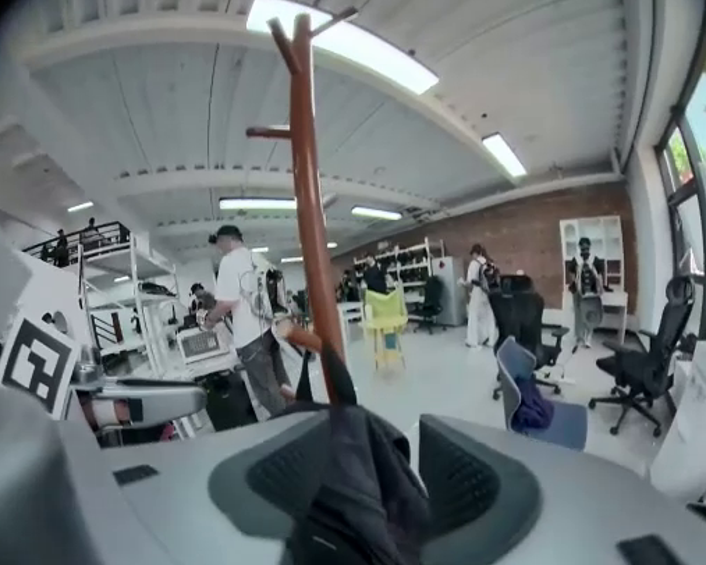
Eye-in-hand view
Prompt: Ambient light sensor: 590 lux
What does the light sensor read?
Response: 590 lux

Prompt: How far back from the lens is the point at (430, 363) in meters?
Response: The point at (430, 363) sits 2.68 m from the camera.

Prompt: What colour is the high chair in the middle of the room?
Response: Yellow-green

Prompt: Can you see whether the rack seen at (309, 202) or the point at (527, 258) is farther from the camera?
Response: Depth comparison of the rack seen at (309, 202) and the point at (527, 258): the farther is the point at (527, 258).

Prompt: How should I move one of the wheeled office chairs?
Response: Hold it by the backrest and roll it slowly, keeping its base clear of people and other furniture.

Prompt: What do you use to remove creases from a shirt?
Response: An iron

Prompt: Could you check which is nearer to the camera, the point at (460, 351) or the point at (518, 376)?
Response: Between the point at (460, 351) and the point at (518, 376), the lens is nearest to the point at (518, 376).

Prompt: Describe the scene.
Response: This is a wide fisheye view of a bright, busy workspace with a white ceiling, strip lights and a brick wall at the back. Several people are standing around among office chairs, shelves and equipment. A reddish-brown pole with branching pegs rises in the foreground, with dark fabric near its lower part.

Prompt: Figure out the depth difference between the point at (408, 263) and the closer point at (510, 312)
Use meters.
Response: The depth of the point at (408, 263) exceeds that of the point at (510, 312) by 3.86 m.

